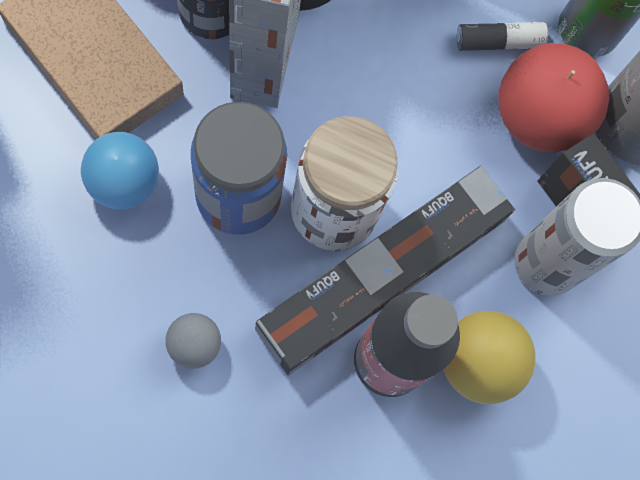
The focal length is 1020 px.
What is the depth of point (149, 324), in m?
0.748
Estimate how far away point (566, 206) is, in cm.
66.1
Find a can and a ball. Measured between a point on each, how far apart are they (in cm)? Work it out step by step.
Can: at (579, 237), depth ≈ 65.3 cm
Ball: at (119, 170), depth ≈ 71.9 cm
Offset across the image ≈ 31.2 cm
Depth offset = 71.9 - 65.3 = 6.6 cm
Straight-line distance = √(offset across the image² + depth offset²) = √(31.2² + 6.6²) = 31.9 cm
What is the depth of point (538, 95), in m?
0.744
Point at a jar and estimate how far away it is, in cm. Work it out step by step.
Position in the image: (238, 167)
Edge pixels: (192, 168), (285, 168)
Size in the image = 285 - 192 = 93 px
Actual size ≈ 6.2 cm
Distance = focal length × actual size / size in the image = 1020 × 6.2 / 93 = 68.0 cm
